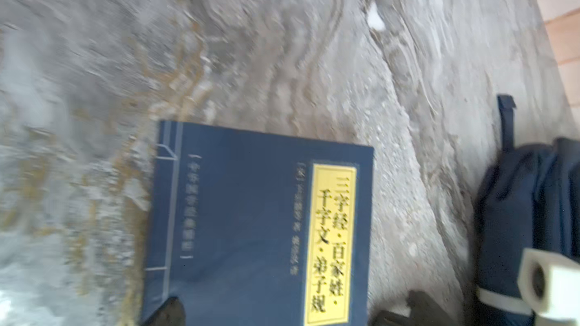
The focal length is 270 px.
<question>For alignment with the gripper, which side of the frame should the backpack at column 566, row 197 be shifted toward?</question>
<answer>Left.</answer>
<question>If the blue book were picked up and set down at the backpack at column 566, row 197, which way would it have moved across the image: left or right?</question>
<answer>Right.</answer>
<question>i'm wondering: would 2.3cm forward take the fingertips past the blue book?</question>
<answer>No.</answer>
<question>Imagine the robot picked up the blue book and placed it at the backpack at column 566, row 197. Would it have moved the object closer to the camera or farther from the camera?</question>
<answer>Farther.</answer>
